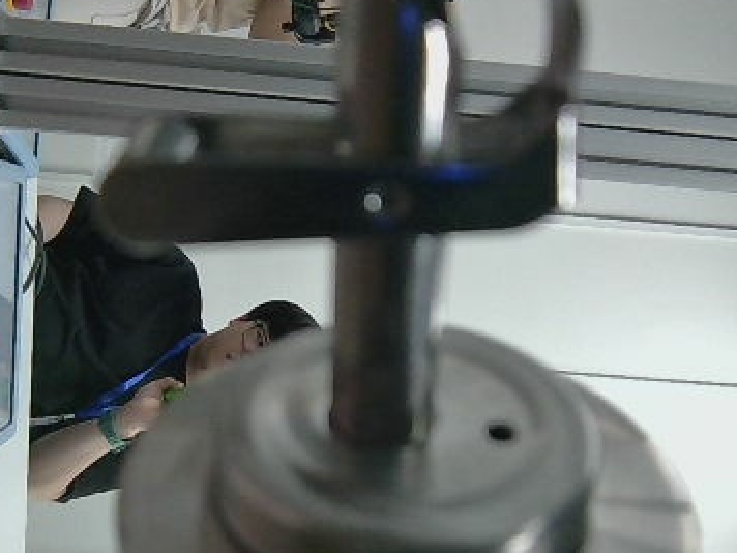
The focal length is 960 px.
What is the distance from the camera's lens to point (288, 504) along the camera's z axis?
139 millimetres

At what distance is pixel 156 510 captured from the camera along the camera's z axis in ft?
0.495

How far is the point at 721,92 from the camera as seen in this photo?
0.583m

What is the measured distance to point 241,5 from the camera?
5.365ft

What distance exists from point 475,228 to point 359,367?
0.090 ft

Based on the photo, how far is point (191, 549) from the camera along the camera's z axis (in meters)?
0.143

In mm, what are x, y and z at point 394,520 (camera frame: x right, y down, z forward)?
(4, 34, 134)

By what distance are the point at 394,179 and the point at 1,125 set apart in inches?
17.83

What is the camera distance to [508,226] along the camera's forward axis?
0.150 metres

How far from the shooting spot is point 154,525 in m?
0.148

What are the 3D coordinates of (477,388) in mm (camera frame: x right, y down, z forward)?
(18, 19, 164)

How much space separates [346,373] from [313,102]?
1.375ft

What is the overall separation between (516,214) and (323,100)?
0.415 m

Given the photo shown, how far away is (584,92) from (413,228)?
459 mm

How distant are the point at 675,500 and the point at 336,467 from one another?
56 millimetres

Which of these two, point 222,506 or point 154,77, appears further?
point 154,77

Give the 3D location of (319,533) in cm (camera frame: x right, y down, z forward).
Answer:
(-0.7, 3.7, 13.5)

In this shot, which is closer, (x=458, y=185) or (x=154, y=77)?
(x=458, y=185)

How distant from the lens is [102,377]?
1.699 meters

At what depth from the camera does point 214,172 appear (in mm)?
149
